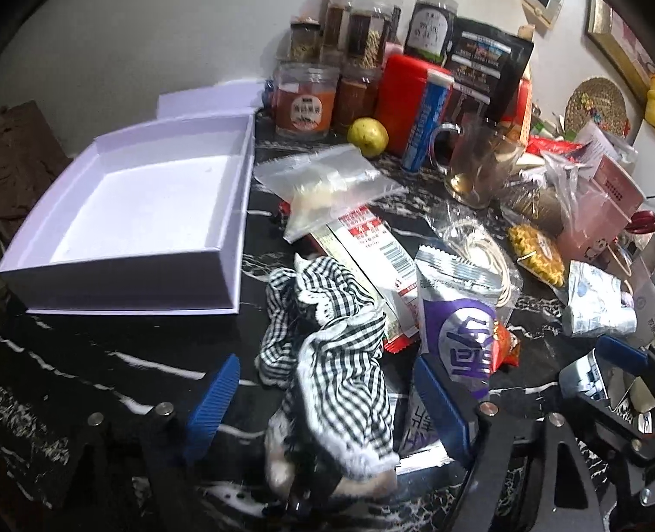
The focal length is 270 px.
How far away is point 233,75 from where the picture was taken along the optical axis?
17.36 inches

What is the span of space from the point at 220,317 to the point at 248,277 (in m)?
0.038

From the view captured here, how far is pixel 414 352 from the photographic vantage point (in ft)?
0.538

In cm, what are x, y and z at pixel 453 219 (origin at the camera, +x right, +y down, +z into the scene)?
(12.5, -4.7, 23.9)

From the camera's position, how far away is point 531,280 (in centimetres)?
23.6

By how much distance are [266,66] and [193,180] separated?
37.9cm

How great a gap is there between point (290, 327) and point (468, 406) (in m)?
0.096

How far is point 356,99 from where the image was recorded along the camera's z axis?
0.337m

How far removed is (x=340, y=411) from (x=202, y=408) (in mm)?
47

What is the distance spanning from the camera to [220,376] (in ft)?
0.290

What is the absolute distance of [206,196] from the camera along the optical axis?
236 mm

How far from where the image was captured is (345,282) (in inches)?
5.40

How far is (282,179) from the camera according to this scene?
0.182 m

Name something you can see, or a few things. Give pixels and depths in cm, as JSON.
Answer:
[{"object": "checked cloth", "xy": [325, 332], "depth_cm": 9.6}]

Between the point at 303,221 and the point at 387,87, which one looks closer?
the point at 303,221

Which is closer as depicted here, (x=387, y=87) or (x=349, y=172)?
(x=349, y=172)

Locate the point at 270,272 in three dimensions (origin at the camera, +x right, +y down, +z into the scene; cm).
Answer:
(-4.2, 0.5, 19.1)
